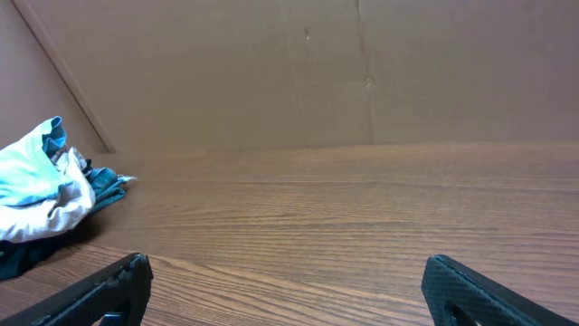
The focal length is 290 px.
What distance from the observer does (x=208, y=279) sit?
14.32 inches

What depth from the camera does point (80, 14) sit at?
0.73 m

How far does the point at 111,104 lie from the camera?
85.4 centimetres

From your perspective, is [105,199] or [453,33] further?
[105,199]

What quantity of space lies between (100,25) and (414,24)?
2.388 feet

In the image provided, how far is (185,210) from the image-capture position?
1.743ft

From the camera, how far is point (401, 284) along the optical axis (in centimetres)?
30.2

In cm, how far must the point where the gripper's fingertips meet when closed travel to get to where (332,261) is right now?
27.5

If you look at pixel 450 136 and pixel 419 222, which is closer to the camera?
pixel 419 222

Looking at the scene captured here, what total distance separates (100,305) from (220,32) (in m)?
0.64

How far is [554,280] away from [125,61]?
2.957 ft

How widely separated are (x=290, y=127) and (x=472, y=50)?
36.9 centimetres

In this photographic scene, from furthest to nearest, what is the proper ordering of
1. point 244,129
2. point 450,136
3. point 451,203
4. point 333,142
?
point 244,129 > point 333,142 > point 450,136 > point 451,203

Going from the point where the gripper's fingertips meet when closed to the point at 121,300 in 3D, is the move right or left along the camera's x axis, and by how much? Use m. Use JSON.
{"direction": "left", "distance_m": 0.045}

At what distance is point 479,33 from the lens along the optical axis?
46.3 cm

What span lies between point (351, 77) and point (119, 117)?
0.69m

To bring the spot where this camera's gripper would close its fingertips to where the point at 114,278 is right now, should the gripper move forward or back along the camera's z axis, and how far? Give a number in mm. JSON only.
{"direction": "back", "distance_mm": 19}

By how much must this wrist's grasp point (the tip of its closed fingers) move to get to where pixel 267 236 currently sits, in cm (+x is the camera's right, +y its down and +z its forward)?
(-2.7, 7.1, 32.1)

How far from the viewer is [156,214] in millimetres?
538

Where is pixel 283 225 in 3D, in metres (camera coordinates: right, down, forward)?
(-0.005, 0.094, 0.432)

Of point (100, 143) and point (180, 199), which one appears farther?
point (100, 143)

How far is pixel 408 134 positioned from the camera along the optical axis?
58.2 cm

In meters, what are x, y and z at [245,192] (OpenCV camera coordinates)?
(-0.076, 0.057, 0.545)

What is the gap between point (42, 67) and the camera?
87.0 centimetres

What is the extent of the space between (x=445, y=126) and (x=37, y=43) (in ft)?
3.64

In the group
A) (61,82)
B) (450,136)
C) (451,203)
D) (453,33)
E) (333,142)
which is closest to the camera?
(451,203)

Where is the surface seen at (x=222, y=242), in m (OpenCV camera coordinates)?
(-0.094, 0.117, 0.426)
